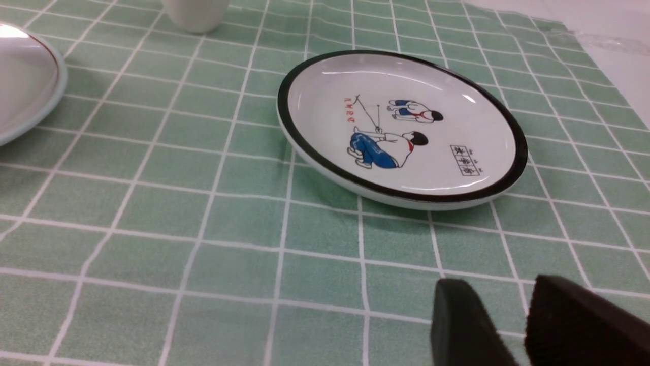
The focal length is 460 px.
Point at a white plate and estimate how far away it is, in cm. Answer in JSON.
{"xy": [402, 131], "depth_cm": 37.0}
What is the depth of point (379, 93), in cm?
40.2
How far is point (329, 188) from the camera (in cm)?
31.6
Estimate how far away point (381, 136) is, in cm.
36.1
